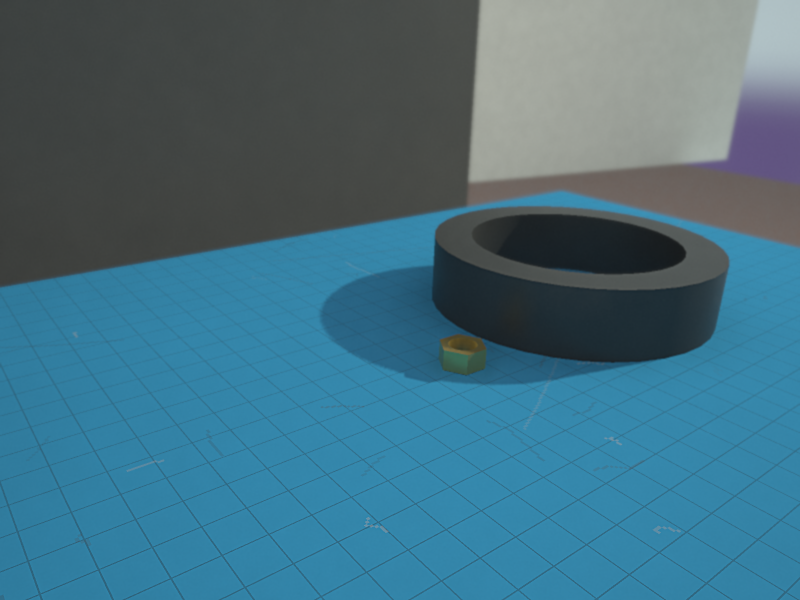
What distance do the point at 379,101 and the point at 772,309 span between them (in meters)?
0.284

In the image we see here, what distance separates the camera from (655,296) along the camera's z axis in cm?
20.1

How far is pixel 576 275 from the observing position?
0.687 feet

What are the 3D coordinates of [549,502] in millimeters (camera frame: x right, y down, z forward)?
(32, 43, 144)

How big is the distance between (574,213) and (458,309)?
0.285 ft

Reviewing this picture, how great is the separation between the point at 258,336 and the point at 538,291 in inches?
3.55

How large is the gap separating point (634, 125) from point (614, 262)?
4.697 meters

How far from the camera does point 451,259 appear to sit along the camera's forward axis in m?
0.227

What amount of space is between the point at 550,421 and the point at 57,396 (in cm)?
13.1

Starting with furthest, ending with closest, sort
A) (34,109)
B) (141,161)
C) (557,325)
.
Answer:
(141,161)
(34,109)
(557,325)

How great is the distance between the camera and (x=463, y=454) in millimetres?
160

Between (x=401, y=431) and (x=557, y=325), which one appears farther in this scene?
(x=557, y=325)

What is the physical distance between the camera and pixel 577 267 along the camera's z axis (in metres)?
0.288

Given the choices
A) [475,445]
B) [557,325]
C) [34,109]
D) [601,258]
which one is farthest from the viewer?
[34,109]

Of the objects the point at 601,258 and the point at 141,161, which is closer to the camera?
the point at 601,258

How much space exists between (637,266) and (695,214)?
353.8cm

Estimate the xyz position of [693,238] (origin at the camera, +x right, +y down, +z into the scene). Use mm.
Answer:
(110, -23, 252)

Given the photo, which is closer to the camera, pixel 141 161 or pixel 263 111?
pixel 141 161

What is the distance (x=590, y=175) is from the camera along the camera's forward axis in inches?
172.90

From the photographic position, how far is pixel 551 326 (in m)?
0.206

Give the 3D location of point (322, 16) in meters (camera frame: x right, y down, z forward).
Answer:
(-0.047, -0.171, 0.406)

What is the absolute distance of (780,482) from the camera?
0.153 metres

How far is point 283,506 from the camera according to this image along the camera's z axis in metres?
0.141
